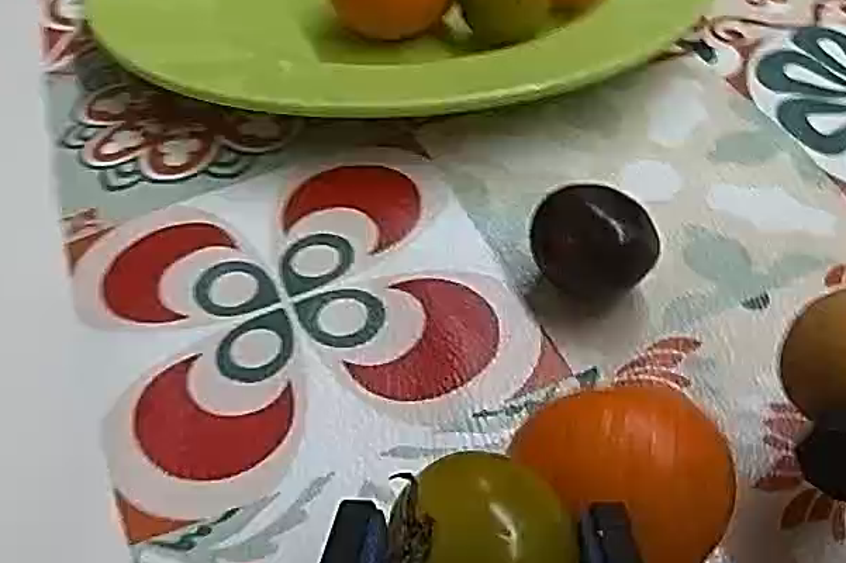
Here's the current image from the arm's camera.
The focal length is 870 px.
If you cut the picture in two and binned the half without the dark plum, which half, left or right, did you bin? Format: JSON
Answer:
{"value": "left"}
If the orange @ column 638, row 479 and the green tomato @ column 482, row 549 got mixed up and traded places, where would the green tomato @ column 482, row 549 sit relative to the orange @ column 638, row 479 afterward, right or left? Format: JSON
Answer:
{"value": "right"}
From the camera's view, to catch the orange @ column 638, row 479 before it topples sideways into the green tomato @ column 482, row 549, put the support on its right or left side? Format: JSON
Answer:
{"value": "left"}
If the gripper traveled in a straight line from the camera to each object, which trip would be shorter, the green tomato @ column 482, row 549 or the dark plum? Format: JSON
Answer:
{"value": "the green tomato"}
For an observer way out past the green tomato @ column 482, row 549 and the dark plum, facing the camera, which would be the foreground object, the green tomato @ column 482, row 549 or the dark plum? Format: JSON
Answer:
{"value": "the dark plum"}
If I add a logo on one half, which half makes it overlap the dark plum, right or left? Format: JSON
Answer:
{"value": "right"}
